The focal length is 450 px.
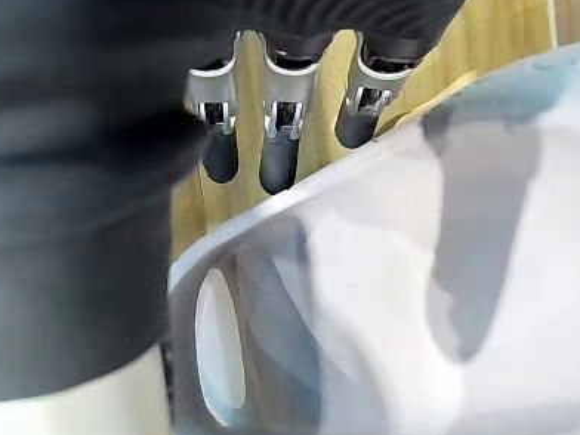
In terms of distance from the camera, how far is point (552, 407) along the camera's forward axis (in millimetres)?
107

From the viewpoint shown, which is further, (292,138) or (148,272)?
(292,138)

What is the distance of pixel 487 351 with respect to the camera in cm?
12.0

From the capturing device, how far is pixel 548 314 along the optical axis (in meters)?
0.108

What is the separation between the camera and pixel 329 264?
0.512 ft

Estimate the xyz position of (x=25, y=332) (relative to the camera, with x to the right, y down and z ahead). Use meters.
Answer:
(-0.028, 0.012, 0.045)

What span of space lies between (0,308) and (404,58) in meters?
0.102

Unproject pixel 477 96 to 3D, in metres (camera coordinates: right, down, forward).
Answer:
(0.038, -0.025, 0.095)

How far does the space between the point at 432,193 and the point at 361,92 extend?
0.114 feet

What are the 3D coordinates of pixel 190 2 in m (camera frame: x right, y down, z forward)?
(-0.011, -0.023, 0.046)

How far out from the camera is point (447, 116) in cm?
10.2

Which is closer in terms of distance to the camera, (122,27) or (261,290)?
(122,27)

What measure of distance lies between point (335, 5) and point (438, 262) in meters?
0.081

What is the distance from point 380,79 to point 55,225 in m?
0.100

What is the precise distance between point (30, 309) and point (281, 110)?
0.370 ft

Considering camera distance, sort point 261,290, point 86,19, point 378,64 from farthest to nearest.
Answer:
point 261,290
point 378,64
point 86,19

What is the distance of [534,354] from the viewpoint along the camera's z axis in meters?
0.111

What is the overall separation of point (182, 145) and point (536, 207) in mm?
84

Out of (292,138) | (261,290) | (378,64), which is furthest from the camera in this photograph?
(261,290)

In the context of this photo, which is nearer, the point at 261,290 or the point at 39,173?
the point at 39,173

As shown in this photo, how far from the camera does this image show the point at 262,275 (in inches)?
7.07

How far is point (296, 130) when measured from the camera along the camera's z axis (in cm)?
15.3

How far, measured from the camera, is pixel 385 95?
0.131m
